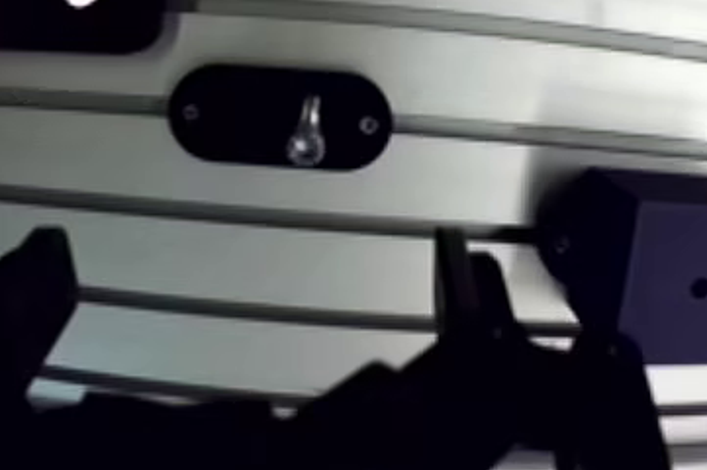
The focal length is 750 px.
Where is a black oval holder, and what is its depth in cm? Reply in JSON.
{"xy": [234, 102], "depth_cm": 34.0}
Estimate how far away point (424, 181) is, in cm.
36.2
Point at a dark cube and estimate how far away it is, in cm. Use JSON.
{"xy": [659, 241], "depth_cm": 29.8}
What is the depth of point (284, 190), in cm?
36.1
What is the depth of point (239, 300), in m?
0.37
